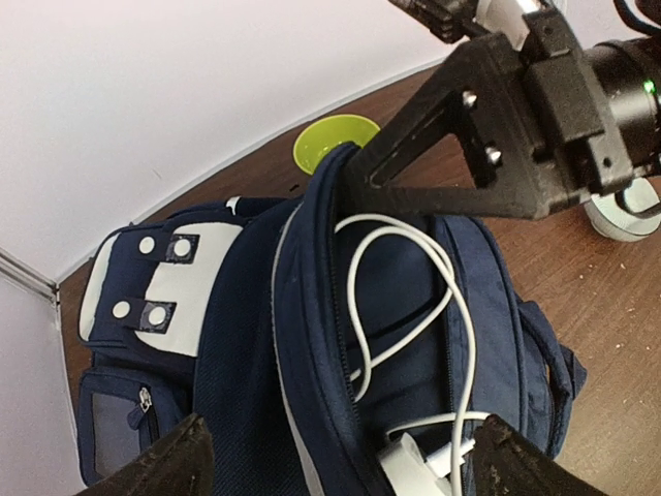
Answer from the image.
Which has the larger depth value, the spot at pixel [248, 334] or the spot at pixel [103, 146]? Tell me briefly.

The spot at pixel [103, 146] is further.

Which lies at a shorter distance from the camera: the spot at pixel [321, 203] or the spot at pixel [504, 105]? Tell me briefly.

It's the spot at pixel [504, 105].

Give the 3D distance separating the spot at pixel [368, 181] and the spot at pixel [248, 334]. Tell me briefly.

The distance is about 117 millimetres.

